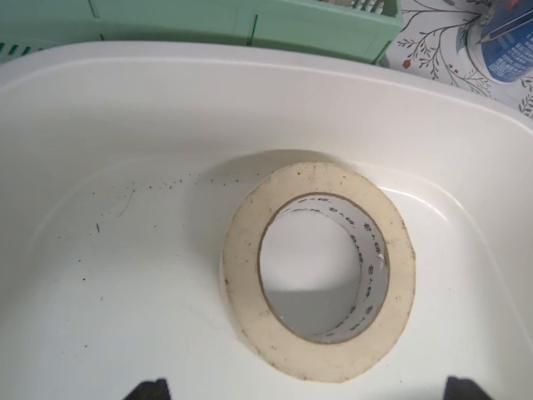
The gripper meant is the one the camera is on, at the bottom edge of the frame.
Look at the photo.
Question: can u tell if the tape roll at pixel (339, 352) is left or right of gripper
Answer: For the tape roll at pixel (339, 352), it's right.

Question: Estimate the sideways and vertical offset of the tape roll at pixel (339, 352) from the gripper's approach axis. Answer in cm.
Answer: Go 2.0 cm to the right and 6.8 cm down.

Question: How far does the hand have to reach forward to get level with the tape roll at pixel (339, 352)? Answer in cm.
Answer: I'd say 7.3 cm.

